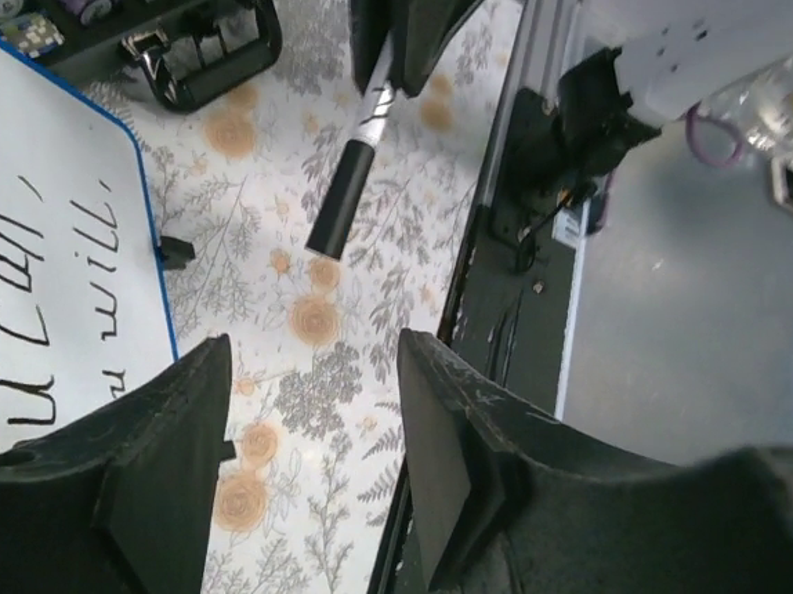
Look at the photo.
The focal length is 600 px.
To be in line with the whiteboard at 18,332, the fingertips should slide 0.140 m to the left.
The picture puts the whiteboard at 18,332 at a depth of 0.274 m.
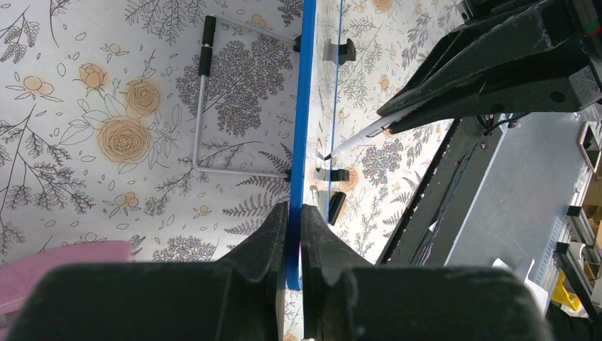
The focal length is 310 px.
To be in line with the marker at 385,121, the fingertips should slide 0.066 m to the right.
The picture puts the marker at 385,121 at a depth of 0.235 m.
